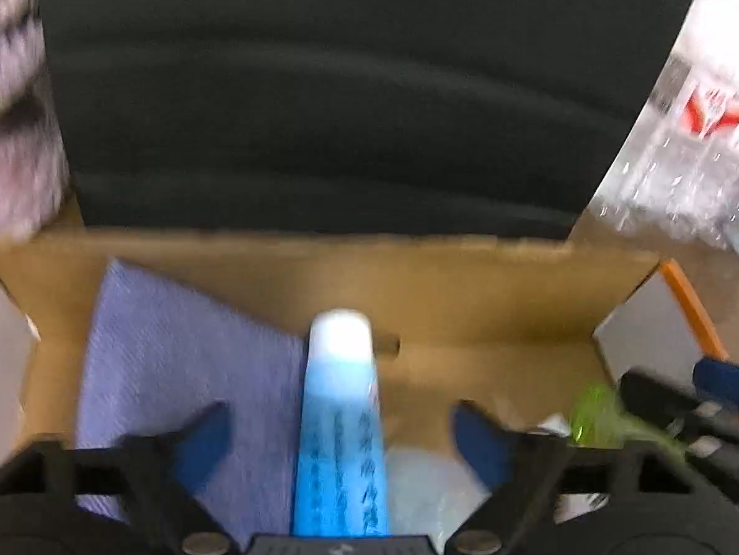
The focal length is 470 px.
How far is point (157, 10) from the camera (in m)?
0.131
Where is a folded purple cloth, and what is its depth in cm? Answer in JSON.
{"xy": [175, 373], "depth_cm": 14.9}
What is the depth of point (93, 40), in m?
0.135
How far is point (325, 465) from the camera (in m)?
0.161
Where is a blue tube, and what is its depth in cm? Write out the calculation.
Pixel: (342, 435)
Edges: (299, 425), (380, 422)
Size in pixels = √((380 - 299)² + (425 - 422)²) = 81 px
Real size ≈ 3.1 cm
Distance from the camera = focal length · real size / size in pixels = 470 · 3.1 / 81 = 18.0 cm
